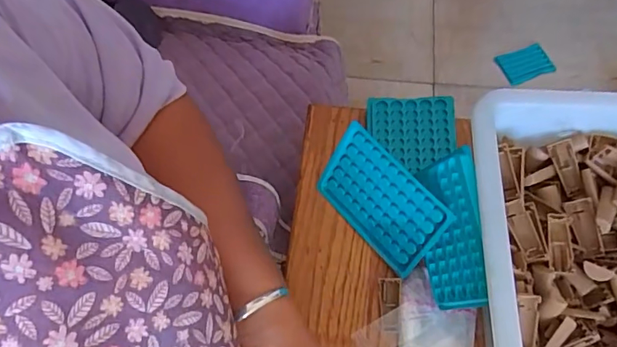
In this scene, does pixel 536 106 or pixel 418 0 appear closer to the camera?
pixel 536 106

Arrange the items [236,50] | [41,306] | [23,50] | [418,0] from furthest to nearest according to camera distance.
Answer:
[418,0]
[236,50]
[23,50]
[41,306]

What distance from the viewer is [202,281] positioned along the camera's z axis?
0.804 ft

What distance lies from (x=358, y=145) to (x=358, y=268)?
0.403 ft

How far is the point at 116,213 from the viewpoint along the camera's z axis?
21.2 cm

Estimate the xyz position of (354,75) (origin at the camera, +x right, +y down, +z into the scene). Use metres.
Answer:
(0.116, -0.249, 1.237)

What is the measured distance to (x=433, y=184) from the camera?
1.450 ft

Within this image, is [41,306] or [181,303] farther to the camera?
[181,303]

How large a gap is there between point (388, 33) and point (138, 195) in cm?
105.1

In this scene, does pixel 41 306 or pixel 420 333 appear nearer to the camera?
pixel 41 306

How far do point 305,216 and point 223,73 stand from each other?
0.929 ft

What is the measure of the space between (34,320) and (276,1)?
0.596 m

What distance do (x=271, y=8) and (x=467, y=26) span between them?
783 mm

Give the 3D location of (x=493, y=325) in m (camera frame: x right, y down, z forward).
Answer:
(0.138, 0.114, 0.365)

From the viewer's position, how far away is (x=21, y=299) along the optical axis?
0.179 meters

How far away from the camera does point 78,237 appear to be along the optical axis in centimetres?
20.1

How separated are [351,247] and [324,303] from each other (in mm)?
61

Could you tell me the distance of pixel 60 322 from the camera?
187 millimetres

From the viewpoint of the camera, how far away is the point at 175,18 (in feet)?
2.358

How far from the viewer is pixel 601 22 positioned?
116.1 centimetres

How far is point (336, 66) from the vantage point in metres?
0.735

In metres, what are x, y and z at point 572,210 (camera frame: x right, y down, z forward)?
(0.230, 0.032, 0.424)

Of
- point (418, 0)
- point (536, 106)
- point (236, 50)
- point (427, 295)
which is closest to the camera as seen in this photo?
point (536, 106)
